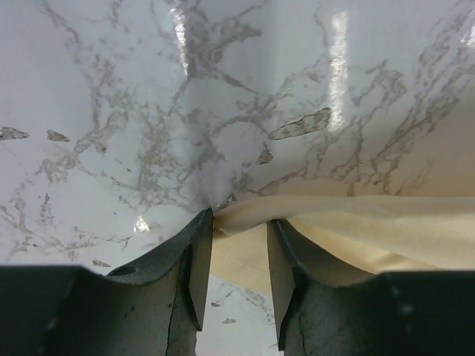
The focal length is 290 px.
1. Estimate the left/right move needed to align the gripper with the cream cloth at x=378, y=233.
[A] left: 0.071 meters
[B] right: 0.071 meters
B
